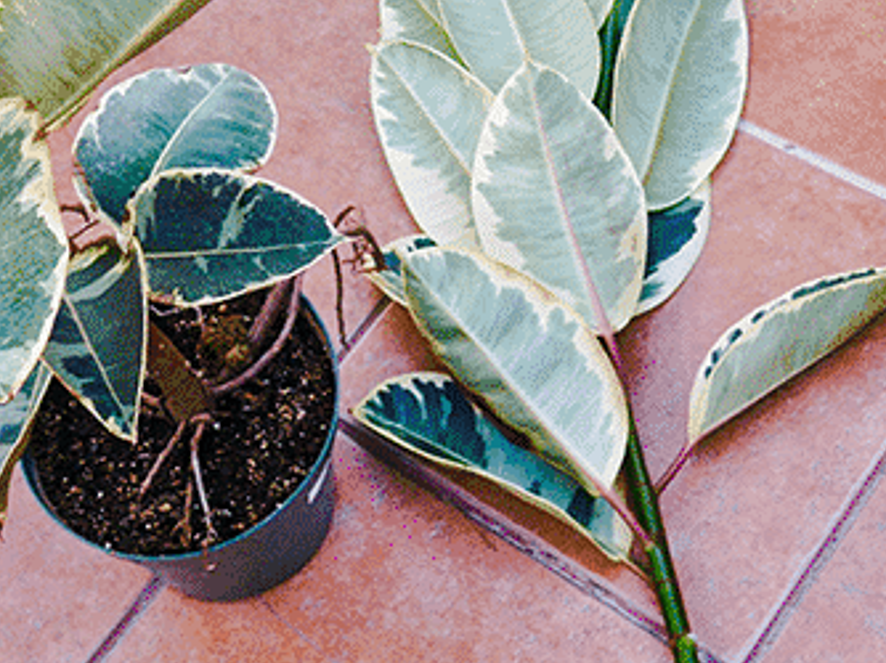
Distance (the black plastic nursery pot at pixel 253,542, the variegated rubber plant at pixel 576,234) = 0.3 m
the spot at 855,468 to the spot at 624,9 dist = 0.3 m
the spot at 165,446 distance to camera = 1.2 m
lens-to-black plastic nursery pot at pixel 253,542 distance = 1.2 m
viewer distance to the spot at 624,9 = 1.5 m
point-to-point distance the spot at 165,446–the spot at 794,375 = 0.4 m
camera depth of the variegated rubber plant at pixel 576,234 = 1.3 m
